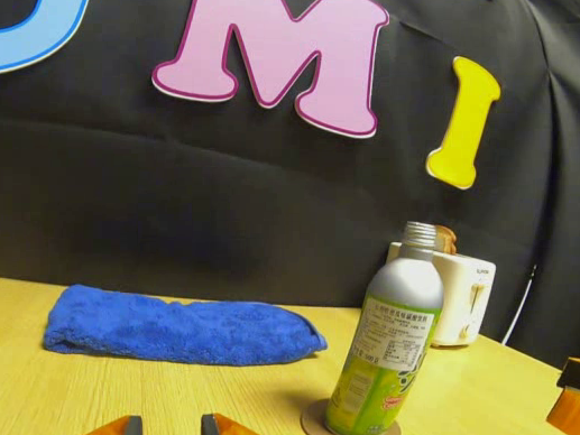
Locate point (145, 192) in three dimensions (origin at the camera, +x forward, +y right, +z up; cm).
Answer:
(46.8, -19.8, 4.3)

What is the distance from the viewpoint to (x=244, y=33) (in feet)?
1.542

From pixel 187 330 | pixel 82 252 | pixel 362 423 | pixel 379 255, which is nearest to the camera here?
pixel 362 423

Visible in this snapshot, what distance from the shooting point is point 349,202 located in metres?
0.595

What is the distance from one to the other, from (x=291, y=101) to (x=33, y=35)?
0.387m

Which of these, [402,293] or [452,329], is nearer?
[402,293]

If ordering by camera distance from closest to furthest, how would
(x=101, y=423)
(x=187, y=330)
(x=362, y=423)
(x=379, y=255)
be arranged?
(x=101, y=423), (x=362, y=423), (x=187, y=330), (x=379, y=255)

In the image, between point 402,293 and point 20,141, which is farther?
point 20,141

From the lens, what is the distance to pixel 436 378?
39.5cm

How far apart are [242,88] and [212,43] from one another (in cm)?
8.8

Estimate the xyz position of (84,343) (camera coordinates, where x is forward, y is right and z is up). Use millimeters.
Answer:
(289, -196, -141)

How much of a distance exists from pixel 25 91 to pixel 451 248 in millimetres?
728

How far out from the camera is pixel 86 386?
0.769 feet

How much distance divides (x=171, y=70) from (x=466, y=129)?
1.835 feet

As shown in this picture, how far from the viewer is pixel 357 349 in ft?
0.808

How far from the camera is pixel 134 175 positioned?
0.456m

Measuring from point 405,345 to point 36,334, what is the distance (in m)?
0.367

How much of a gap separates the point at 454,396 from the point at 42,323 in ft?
1.678

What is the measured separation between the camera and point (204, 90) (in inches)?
18.24

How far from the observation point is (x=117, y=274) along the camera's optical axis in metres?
0.482

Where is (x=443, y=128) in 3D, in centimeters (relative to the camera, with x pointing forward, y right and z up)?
(63.3, 30.7, 19.5)

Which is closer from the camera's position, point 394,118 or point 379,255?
point 394,118

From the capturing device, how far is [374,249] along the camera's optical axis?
641 mm
